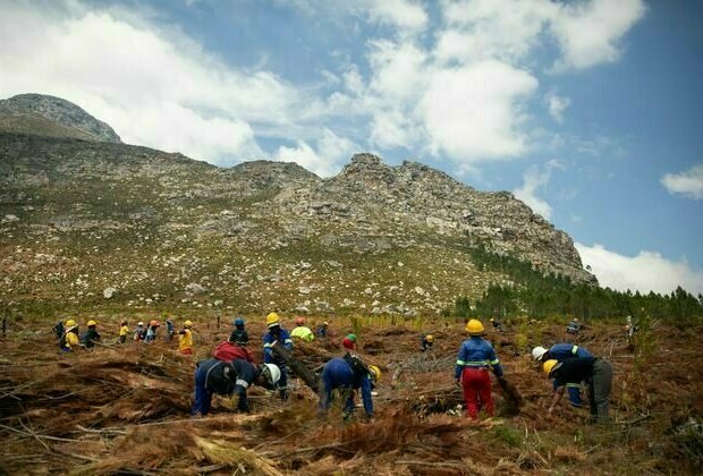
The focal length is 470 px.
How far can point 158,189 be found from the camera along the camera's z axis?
66.1 metres

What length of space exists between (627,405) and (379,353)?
1184 cm

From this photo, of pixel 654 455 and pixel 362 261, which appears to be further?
pixel 362 261

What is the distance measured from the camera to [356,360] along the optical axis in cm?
807

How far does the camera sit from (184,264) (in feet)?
155

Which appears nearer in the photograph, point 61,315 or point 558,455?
point 558,455

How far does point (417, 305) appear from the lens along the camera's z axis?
43938 mm

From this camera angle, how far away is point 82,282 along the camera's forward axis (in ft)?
136

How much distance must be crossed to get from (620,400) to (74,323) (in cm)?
1536

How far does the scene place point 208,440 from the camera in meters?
5.31

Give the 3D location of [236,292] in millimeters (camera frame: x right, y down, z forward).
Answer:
(-10695, 5111, 43438)

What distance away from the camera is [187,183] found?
69875 millimetres

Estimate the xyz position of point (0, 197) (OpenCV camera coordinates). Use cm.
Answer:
(-4111, -471, 5475)

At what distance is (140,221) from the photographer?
55531mm

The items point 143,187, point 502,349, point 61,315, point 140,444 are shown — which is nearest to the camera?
point 140,444

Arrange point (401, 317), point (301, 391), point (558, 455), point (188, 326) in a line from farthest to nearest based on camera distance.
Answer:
point (401, 317)
point (188, 326)
point (301, 391)
point (558, 455)

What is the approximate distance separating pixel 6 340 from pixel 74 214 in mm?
46325

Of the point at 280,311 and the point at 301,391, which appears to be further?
the point at 280,311

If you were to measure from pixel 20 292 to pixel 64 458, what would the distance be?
132 feet

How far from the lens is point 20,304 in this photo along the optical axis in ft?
114

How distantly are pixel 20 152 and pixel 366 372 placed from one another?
258 feet

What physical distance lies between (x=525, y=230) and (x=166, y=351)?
254 ft

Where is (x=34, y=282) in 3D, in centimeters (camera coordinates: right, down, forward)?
(-2729, 386, 4025)
